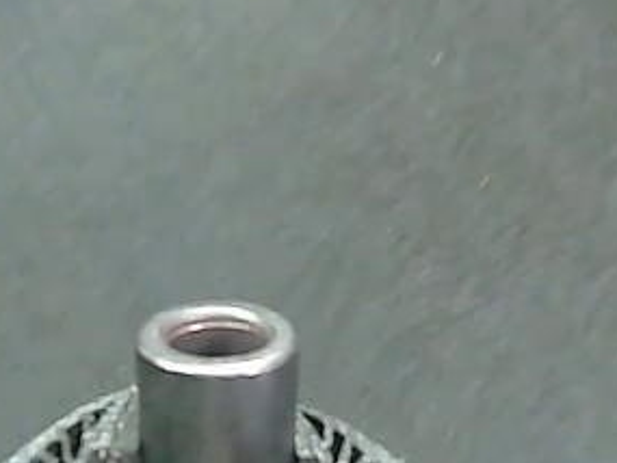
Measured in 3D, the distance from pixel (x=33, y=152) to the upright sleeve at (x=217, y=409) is 0.13 m.
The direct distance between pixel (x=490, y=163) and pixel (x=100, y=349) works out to 0.11 m.
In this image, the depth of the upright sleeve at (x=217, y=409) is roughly 0.11 m.
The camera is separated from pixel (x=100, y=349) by 0.21 m.
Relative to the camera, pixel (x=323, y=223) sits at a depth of 0.24 m.
